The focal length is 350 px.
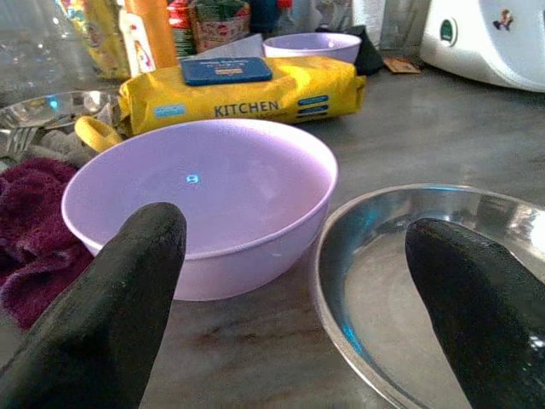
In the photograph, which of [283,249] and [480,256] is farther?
[283,249]

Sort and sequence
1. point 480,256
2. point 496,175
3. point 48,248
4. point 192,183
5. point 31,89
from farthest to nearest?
1. point 31,89
2. point 496,175
3. point 192,183
4. point 48,248
5. point 480,256

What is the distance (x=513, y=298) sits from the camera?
6.2cm

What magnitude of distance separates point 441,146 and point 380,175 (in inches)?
3.32

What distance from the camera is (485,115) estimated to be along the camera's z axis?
15.38 inches

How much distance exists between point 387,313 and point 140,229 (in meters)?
0.138

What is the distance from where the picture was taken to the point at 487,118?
0.383 m

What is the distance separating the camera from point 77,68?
0.533 metres

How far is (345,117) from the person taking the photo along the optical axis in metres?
0.401

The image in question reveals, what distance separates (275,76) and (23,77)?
0.421 m

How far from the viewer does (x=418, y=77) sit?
523 mm

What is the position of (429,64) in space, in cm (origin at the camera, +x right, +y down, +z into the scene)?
(25.0, -22.8, 56.4)

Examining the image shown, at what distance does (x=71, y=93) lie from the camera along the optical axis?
443 millimetres

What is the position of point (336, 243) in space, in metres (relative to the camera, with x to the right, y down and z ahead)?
(0.033, 0.022, 0.191)

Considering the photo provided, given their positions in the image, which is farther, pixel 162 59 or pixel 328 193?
pixel 162 59

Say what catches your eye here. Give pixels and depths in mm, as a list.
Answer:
- purple bowl (200, 192): 225 mm

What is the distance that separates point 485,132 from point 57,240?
1.258 feet

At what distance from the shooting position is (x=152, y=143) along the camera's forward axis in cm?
22.4
